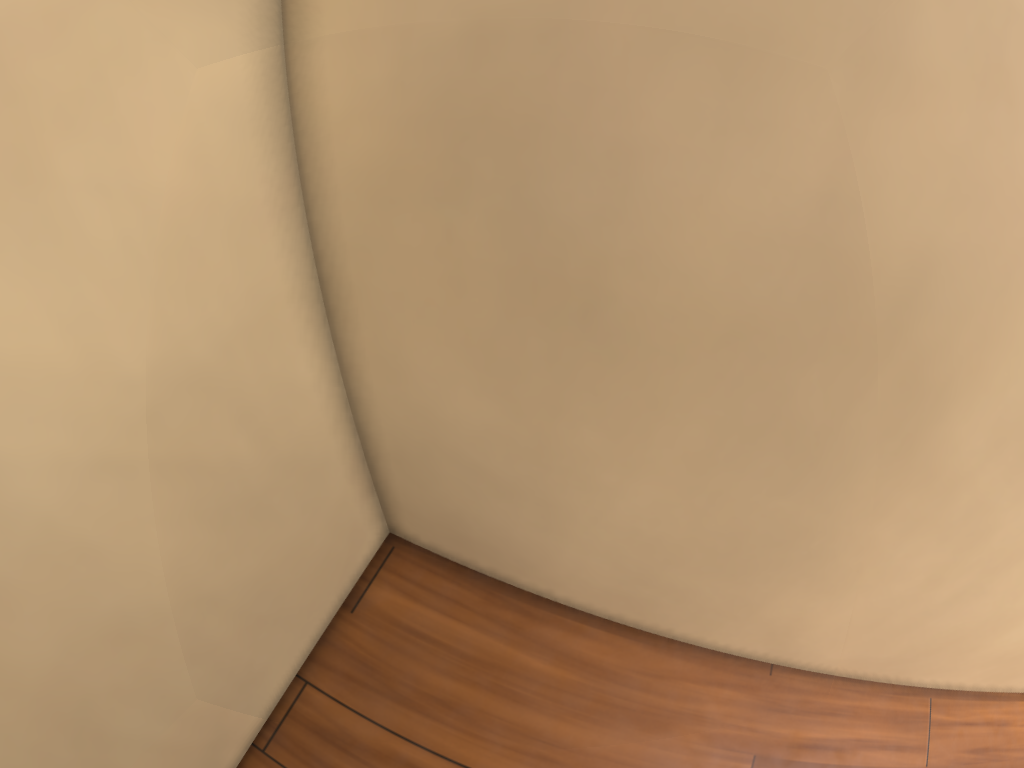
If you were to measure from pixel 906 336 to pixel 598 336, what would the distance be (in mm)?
216

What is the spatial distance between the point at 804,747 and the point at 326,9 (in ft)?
3.249

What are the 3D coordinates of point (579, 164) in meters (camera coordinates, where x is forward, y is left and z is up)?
(0.251, -0.040, 0.129)

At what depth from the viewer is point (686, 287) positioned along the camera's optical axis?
0.273 metres

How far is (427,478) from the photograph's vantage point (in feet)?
1.794

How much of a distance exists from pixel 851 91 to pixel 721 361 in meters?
0.192

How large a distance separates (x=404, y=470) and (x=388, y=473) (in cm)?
3.7

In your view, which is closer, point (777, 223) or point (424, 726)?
point (777, 223)

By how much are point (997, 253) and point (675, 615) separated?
0.547 m

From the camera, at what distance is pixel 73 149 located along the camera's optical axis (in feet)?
0.494

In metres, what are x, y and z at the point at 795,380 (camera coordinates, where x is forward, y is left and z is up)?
(0.277, -0.193, 0.002)

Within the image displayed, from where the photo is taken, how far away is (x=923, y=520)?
0.290 m

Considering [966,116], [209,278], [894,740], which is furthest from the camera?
[894,740]

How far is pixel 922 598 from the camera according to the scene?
1.130 ft

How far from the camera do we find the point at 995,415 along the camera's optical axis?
20.9cm

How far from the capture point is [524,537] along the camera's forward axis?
0.547m

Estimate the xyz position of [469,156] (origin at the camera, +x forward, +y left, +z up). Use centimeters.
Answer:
(27.3, 2.7, 14.5)

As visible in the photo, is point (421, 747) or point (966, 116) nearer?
point (966, 116)

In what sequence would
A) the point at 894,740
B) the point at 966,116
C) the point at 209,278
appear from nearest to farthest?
the point at 966,116 < the point at 209,278 < the point at 894,740

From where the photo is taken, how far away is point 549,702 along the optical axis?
0.528 meters

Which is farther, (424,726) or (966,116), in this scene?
(424,726)

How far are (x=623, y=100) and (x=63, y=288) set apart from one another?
1.100ft

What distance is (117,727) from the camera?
0.228 m
